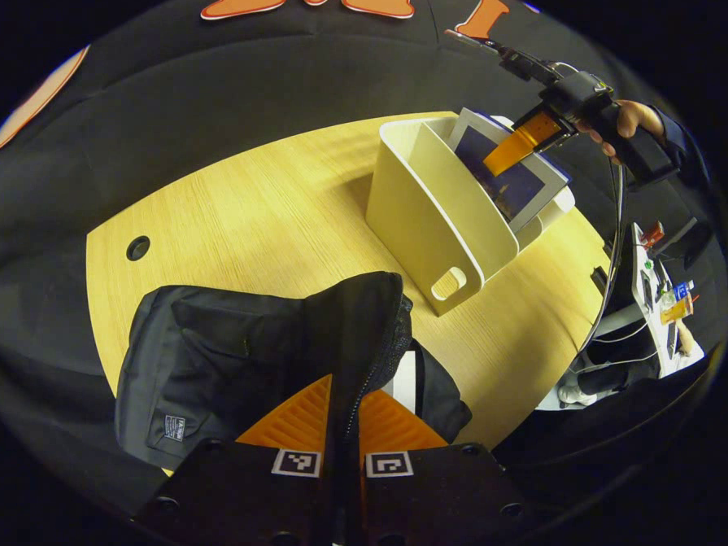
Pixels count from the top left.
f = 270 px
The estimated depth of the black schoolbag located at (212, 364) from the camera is 270mm.
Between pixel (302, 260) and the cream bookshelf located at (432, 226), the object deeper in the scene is pixel (302, 260).
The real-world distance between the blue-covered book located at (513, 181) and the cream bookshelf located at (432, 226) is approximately 127mm.
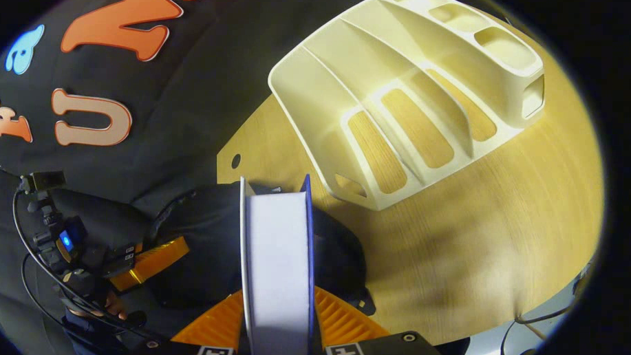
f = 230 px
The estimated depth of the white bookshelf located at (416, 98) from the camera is 353mm.
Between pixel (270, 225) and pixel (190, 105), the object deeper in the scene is pixel (190, 105).
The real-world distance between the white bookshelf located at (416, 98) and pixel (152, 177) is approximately 1021mm.
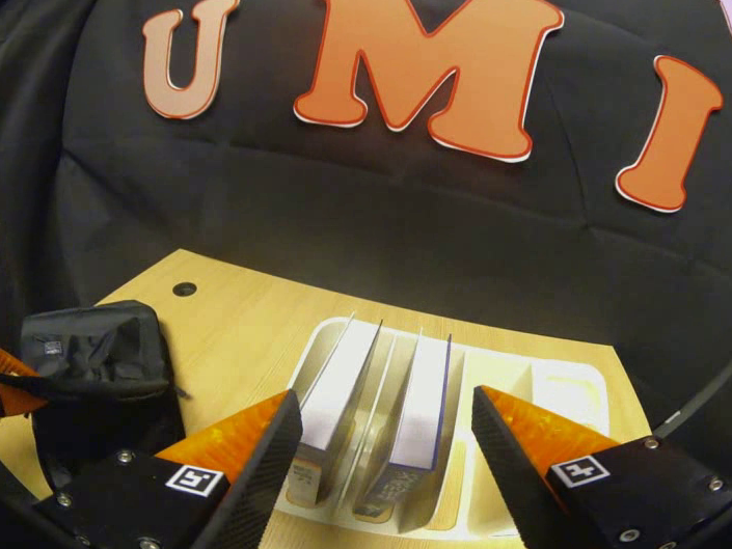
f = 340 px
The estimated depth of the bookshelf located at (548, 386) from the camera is 320mm.
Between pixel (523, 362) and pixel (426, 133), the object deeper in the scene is pixel (426, 133).
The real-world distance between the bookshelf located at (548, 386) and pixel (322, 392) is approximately 264mm.
